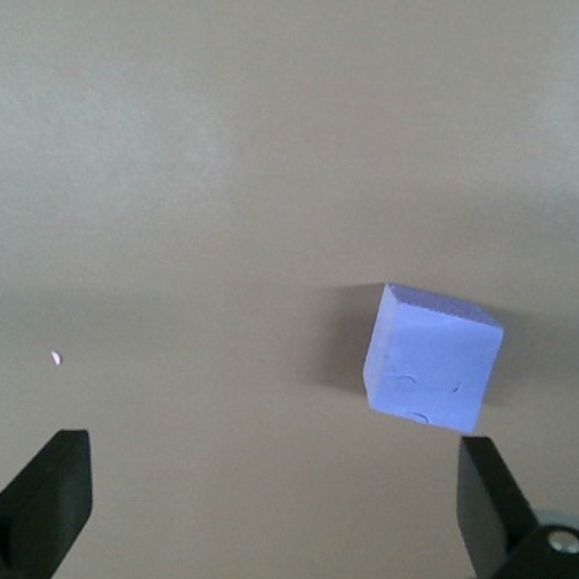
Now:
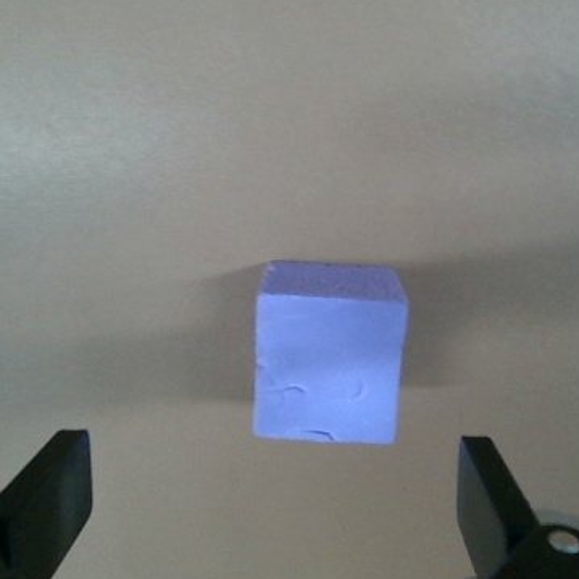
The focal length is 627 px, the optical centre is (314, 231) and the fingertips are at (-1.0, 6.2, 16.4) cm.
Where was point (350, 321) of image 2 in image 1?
[460, 335]
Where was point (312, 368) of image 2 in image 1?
[425, 364]
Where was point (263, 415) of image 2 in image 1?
[380, 394]
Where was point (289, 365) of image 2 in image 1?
[408, 359]
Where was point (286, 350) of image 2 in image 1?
[408, 347]
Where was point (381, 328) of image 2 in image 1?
[482, 344]
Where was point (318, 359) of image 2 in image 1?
[430, 358]
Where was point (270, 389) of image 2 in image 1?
[391, 375]
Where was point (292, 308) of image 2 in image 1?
[419, 317]
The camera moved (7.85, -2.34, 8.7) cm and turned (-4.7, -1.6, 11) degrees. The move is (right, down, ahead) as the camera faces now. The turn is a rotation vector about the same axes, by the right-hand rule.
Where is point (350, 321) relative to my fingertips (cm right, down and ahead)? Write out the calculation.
In image 1: (460, 335)
Lens distortion: small
Corrected for the turn = (460, 335) rotated by (4.7, 1.6, -11) degrees = (489, 252)
Shift in x = 489 - 350 = 139 px
Pixels from centre = 489 - 314 = 175 px
Depth = (focal length * move right - pixels from centre * move ahead) / shift = (627 * 7.85 - 175 * 8.7) / 139 = (4921.95 - 1522.5) / 139 = 3399.45 / 139 = 24.5 cm
Right of the camera = (x - centre x) * depth / focal length = (350 - 314) * 24.5 / 627 = 1.4 cm
Down from the camera = (y - centre y) * depth / focal length = (321 - 231) * 24.5 / 627 = 3.5 cm
Offset = (right, down, depth) - fingertips = (1.4, 3.5, 24.5) - (-1.0, 6.2, 16.4) = (2.4, -2.7, 8.1) cm
Between the fingers? no
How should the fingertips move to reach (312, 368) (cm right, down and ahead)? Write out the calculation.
In image 1: (425, 364)
Lens distortion: small
Corrected for the turn = (425, 364) rotated by (4.7, 1.6, -11) degrees = (460, 287)
Shift in x = 460 - 312 = 148 px
Pixels from centre = 460 - 314 = 146 px
Depth = (focal length * move right - pixels from centre * move ahead) / shift = (627 * 7.85 - 146 * 8.7) / 148 = (4921.95 - 1270.2) / 148 = 3651.75 / 148 = 24.7 cm
Right of the camera = (x - centre x) * depth / focal length = (312 - 314) * 24.7 / 627 = -0.1 cm
Down from the camera = (y - centre y) * depth / focal length = (368 - 231) * 24.7 / 627 = 5.4 cm
Offset = (right, down, depth) - fingertips = (-0.1, 5.4, 24.7) - (-1.0, 6.2, 16.4) = (0.9, -0.8, 8.3) cm
Between the fingers? no
